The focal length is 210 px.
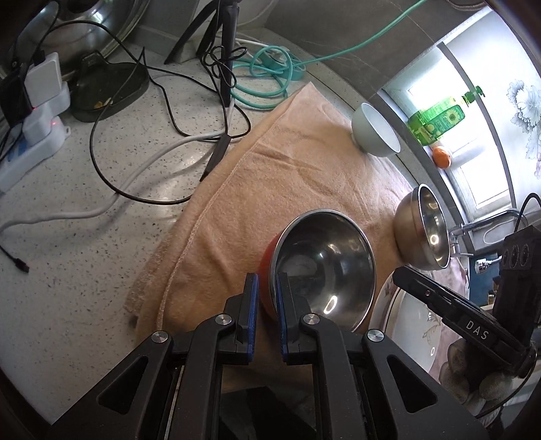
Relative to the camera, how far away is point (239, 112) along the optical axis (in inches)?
11.04

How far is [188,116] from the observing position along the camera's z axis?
0.240 meters

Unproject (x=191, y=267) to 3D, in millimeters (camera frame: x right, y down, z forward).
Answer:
(-61, 34, 158)

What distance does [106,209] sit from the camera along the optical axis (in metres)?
0.150

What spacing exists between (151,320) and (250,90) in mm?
352

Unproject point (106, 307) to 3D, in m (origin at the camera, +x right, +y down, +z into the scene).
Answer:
(-0.149, 0.077, 0.139)

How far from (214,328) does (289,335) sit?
0.029 meters

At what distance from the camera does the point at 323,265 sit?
17.9cm

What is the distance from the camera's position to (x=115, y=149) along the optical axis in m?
0.184

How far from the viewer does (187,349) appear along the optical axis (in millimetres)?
66

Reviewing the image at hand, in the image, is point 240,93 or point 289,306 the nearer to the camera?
point 289,306

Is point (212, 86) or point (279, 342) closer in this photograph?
point (279, 342)

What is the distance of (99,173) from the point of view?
0.146m

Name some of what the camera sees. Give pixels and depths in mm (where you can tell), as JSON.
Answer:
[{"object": "tan towel", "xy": [277, 162], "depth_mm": 234}, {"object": "power strip", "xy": [30, 149]}, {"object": "red bowl", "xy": [265, 271]}]

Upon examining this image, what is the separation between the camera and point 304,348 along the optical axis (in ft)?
0.217

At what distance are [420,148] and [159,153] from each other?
25.34 inches

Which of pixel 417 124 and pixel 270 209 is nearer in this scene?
pixel 270 209

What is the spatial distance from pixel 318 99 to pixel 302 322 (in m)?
0.386
